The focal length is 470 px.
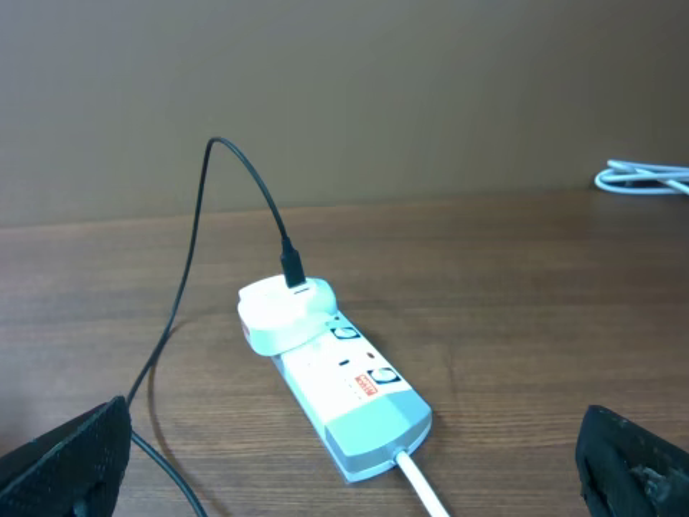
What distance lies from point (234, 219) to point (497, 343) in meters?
0.38

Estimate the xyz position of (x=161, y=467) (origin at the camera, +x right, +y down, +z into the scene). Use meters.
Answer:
(-0.113, 0.130, 0.290)

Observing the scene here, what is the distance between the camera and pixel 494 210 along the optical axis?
57.2cm

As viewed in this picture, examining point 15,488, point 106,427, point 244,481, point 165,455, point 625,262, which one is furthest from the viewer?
point 625,262

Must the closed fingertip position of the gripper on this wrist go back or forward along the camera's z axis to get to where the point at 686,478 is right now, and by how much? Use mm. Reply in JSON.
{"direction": "back", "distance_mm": 31}

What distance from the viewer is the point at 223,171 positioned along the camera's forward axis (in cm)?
61.2

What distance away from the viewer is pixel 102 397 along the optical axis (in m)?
0.35

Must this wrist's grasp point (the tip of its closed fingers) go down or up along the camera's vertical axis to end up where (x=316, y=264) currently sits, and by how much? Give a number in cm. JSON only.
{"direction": "up", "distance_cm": 2.8}

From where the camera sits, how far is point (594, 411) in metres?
0.09

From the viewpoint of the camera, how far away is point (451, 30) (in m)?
0.52

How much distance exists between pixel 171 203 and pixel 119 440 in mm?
588

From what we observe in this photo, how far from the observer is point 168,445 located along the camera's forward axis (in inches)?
12.01

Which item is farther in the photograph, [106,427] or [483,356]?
[483,356]

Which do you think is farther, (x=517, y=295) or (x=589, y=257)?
(x=589, y=257)

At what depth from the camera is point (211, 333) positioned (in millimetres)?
404

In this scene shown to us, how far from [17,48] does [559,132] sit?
652 millimetres

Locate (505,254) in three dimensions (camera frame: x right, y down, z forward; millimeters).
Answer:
(167, -4, 477)

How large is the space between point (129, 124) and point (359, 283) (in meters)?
0.36

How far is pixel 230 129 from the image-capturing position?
584 mm

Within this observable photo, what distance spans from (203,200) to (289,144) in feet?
0.47

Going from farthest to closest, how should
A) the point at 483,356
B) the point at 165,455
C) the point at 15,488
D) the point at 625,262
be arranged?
the point at 625,262 → the point at 483,356 → the point at 165,455 → the point at 15,488

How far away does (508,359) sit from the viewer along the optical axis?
0.34 metres

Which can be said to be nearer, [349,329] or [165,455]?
[165,455]

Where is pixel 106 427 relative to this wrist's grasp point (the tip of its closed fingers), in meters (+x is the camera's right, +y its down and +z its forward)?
(-0.046, -0.003, -0.007)

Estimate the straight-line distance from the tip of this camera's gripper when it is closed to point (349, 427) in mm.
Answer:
190

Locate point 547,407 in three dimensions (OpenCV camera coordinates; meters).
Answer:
(0.134, 0.098, 0.303)

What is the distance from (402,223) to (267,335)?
28.5cm
